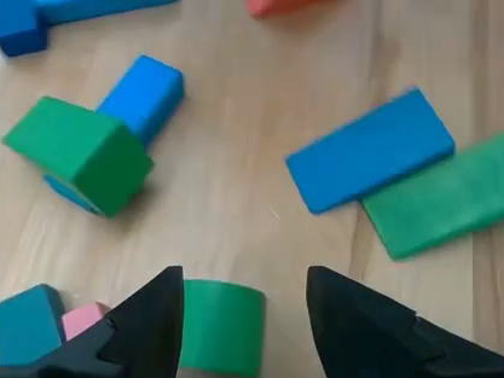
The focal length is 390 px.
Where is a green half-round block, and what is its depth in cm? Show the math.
Position in the image: (224, 314)
Edge pixels: (220, 372), (226, 283)
Apparent span = √((226 − 220)² + (372 − 283)²) = 89 px
Actual span ≈ 3.0 cm
Depth = focal length × actual span ÷ apparent span = 390 × 3.0 ÷ 89 = 13.1 cm
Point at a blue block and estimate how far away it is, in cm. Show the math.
Position in the image: (388, 144)
Edge pixels: (299, 187), (437, 118)
Apparent span = √((437 − 299)² + (187 − 118)²) = 154 px
Actual span ≈ 5.9 cm
Depth = focal length × actual span ÷ apparent span = 390 × 5.9 ÷ 154 = 14.9 cm
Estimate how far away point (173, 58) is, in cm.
20.1
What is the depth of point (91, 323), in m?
0.133
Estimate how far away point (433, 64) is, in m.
0.190
